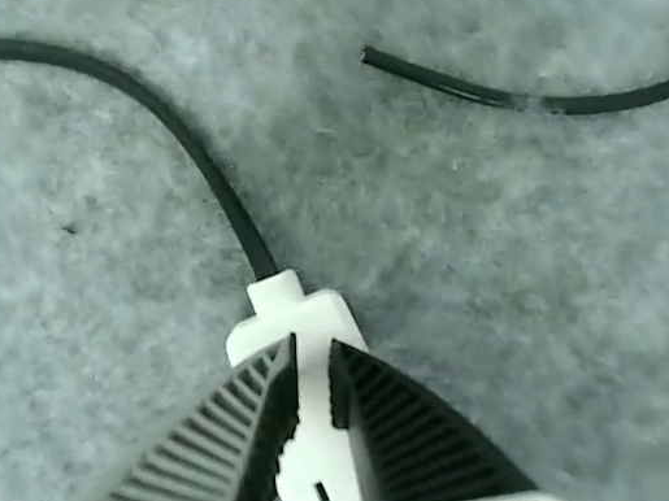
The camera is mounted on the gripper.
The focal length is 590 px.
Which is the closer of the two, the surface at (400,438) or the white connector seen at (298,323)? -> The surface at (400,438) is the nearer one.
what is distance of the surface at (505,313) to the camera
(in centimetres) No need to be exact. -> Roughly 14 centimetres.
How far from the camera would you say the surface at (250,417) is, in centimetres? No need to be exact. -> Its depth is about 10 centimetres.
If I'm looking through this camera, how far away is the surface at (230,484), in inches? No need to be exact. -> Estimated at 3 inches.
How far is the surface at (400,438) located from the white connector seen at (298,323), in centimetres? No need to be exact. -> Close to 4 centimetres.
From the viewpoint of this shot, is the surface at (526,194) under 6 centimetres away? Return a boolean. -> false
